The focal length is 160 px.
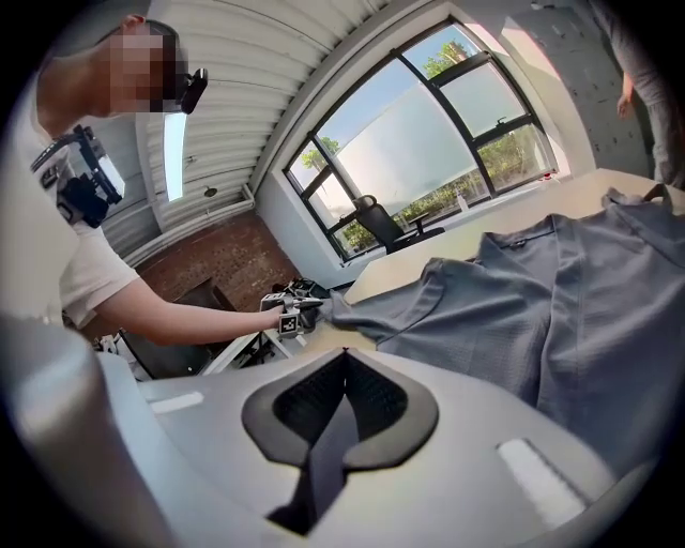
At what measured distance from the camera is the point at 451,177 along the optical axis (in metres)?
1.593

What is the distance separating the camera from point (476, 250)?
0.309 meters

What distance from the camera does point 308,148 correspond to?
2206 millimetres

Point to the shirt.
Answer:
[535,310]

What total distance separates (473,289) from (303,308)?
17.41 inches

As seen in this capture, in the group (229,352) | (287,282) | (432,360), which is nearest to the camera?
(432,360)

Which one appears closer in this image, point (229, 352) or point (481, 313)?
point (481, 313)

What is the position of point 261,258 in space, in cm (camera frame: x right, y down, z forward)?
(-172.8, -22.5, 298.9)

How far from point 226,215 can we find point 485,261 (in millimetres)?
3595

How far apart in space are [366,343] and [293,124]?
2781mm

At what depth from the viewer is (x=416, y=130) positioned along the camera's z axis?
146.9 cm

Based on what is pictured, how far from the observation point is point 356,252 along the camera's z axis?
2896 mm

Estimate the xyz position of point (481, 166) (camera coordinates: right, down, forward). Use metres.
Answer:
(1.487, -1.155, 1.300)

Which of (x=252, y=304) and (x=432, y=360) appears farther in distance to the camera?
(x=252, y=304)

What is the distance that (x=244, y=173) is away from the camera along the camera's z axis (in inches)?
92.45

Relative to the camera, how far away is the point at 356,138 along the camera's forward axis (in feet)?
6.053

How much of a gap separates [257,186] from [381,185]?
233.8cm

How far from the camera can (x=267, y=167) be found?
233.6 centimetres
